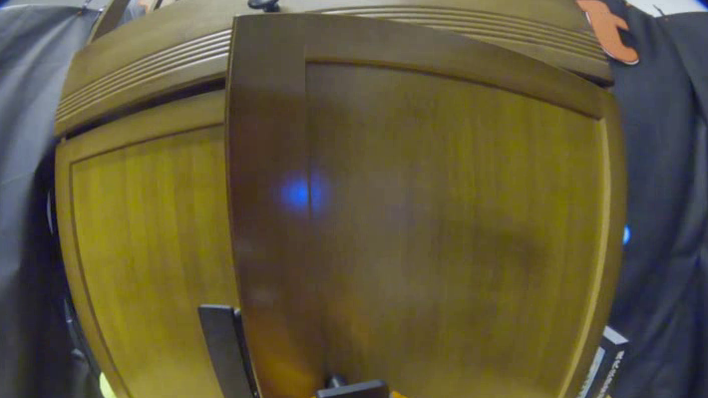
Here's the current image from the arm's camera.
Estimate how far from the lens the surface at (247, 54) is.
The surface at (247, 54) sits about 10.6 cm away.

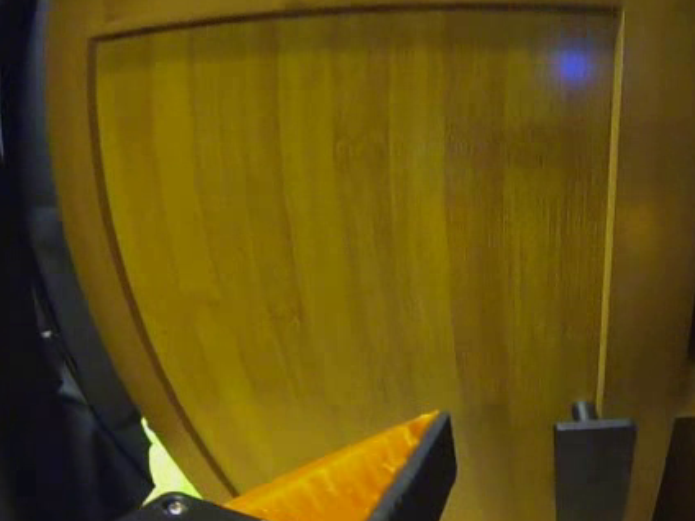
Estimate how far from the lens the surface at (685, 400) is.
The surface at (685, 400) sits about 19.9 cm away.

